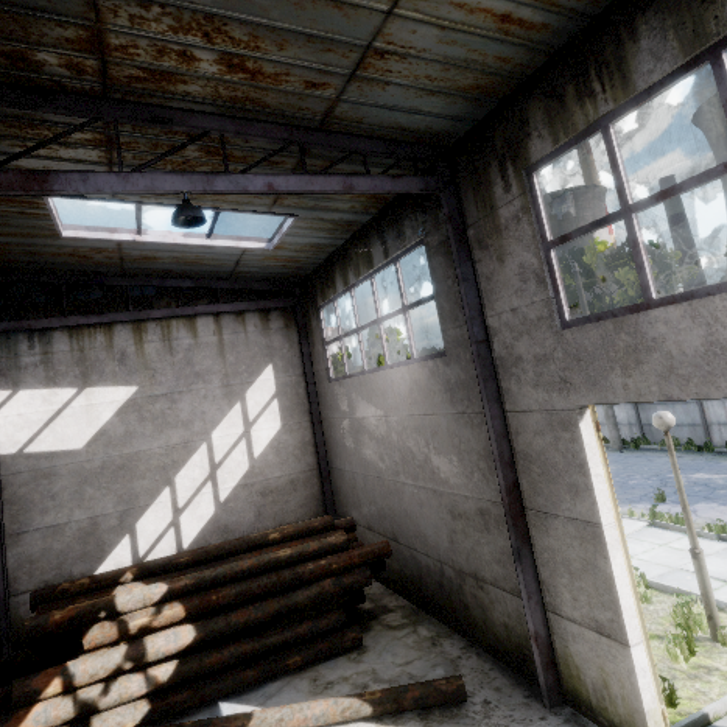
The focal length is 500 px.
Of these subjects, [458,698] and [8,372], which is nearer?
[458,698]

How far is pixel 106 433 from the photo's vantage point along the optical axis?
12133 mm

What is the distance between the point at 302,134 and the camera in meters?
6.57

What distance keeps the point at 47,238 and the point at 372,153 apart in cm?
715

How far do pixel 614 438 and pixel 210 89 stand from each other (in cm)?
2390

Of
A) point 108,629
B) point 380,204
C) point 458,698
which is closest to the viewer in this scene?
point 458,698

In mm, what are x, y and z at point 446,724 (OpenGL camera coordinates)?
(1041, -4714, -7050)

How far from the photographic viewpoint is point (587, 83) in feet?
17.6

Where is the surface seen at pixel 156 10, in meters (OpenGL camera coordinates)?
(-1.99, 3.39, -4.38)

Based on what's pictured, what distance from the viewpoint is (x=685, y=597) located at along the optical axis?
8891mm

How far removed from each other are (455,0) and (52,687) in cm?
1021

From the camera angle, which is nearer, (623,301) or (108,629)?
(108,629)

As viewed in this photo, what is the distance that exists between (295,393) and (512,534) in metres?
8.29

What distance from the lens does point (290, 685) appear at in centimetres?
837

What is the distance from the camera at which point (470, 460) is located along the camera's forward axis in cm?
825

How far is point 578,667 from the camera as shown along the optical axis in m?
6.86

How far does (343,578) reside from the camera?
9.55 meters

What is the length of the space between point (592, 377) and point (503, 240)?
215cm

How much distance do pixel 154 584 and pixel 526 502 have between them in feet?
20.4

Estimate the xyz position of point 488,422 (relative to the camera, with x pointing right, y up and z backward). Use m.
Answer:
(1.73, -0.81, -7.33)

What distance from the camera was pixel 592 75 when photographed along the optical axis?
5305 millimetres

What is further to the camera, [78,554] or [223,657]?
[78,554]

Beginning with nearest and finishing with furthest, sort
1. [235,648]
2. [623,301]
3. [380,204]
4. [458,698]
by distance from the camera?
[458,698] < [235,648] < [380,204] < [623,301]
